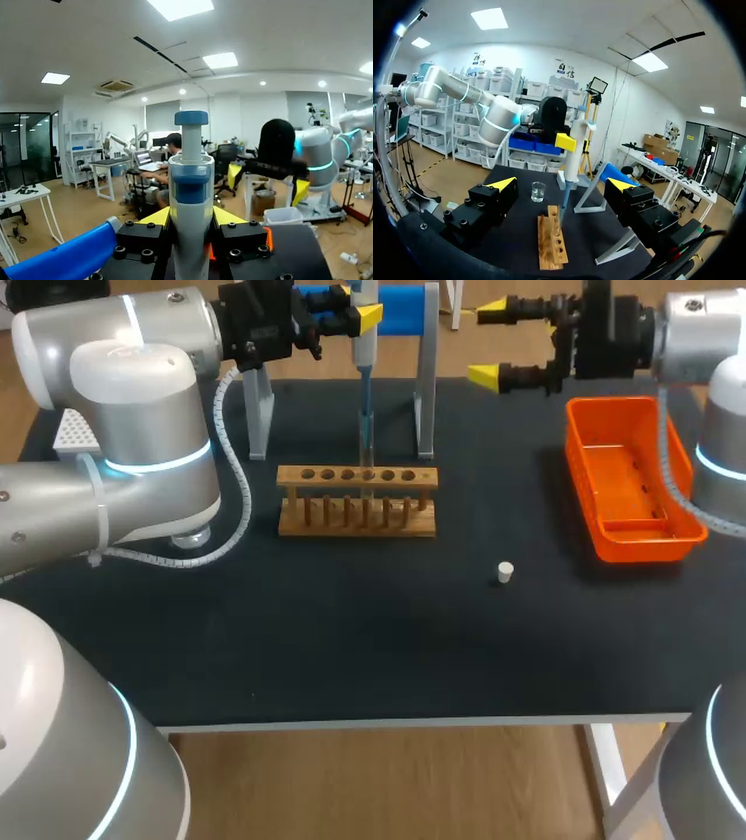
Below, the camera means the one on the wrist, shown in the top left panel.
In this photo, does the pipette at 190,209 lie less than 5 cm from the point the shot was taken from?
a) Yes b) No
b) No
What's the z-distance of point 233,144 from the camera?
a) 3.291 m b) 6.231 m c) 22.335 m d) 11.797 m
a) 3.291 m
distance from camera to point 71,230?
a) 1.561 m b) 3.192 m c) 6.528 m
a) 1.561 m
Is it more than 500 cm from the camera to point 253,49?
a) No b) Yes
a) No
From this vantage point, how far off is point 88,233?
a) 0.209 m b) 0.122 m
a) 0.209 m
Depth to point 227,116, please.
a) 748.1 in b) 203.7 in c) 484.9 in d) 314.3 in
b) 203.7 in
